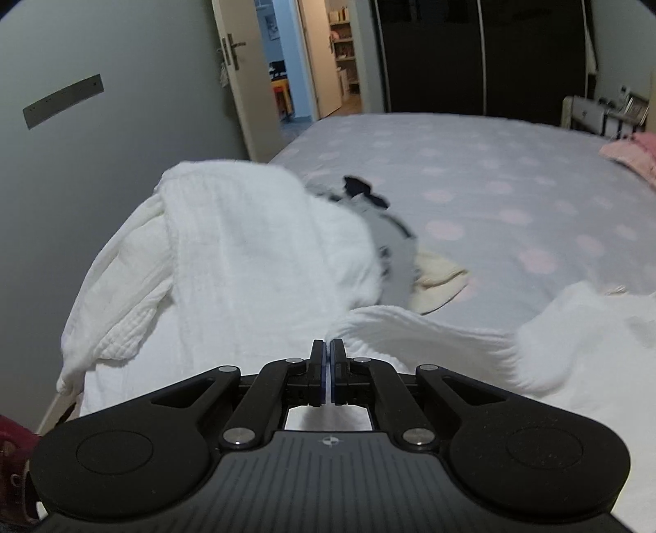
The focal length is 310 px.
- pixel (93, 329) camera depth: 20 cm
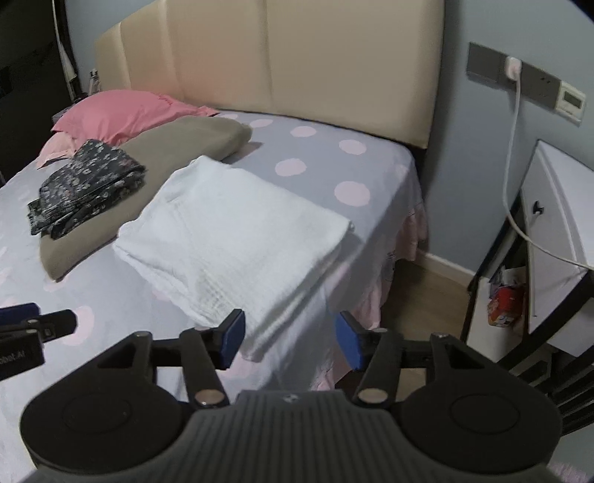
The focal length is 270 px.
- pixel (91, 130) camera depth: 65 cm
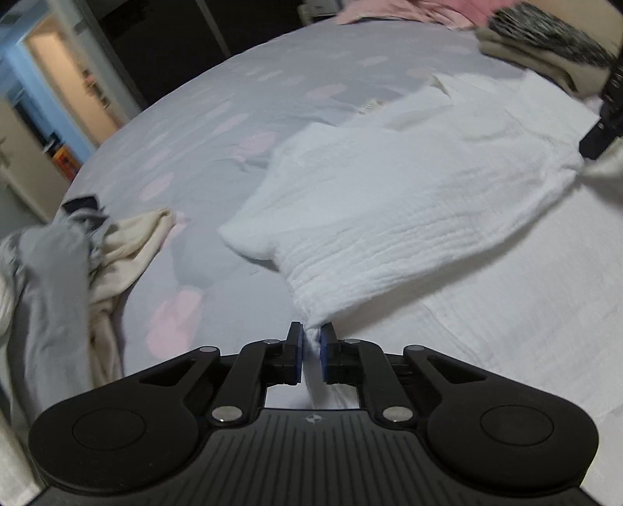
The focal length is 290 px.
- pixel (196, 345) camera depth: 22 cm
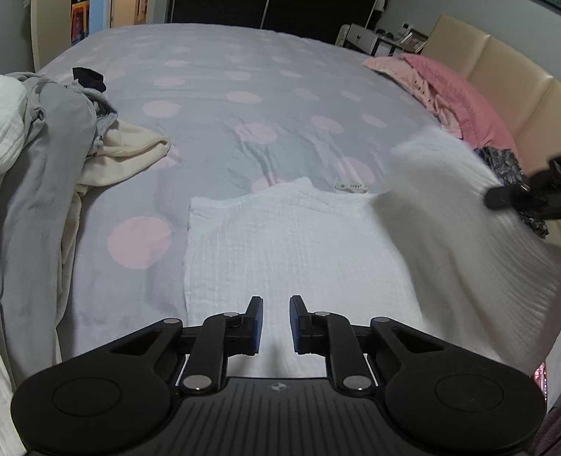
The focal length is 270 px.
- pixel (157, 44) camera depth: 72 cm
